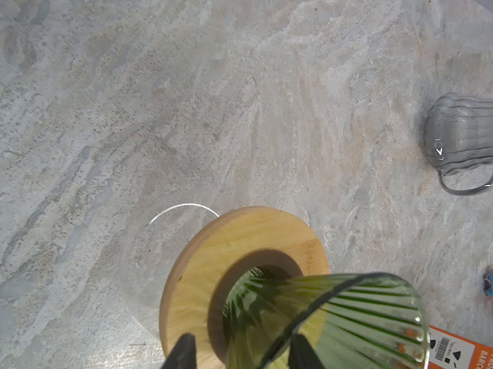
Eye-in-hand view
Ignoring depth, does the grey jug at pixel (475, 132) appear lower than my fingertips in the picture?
no

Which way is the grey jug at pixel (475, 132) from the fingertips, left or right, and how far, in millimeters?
right 290

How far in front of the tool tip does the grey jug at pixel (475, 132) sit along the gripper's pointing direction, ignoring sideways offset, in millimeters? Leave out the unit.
284

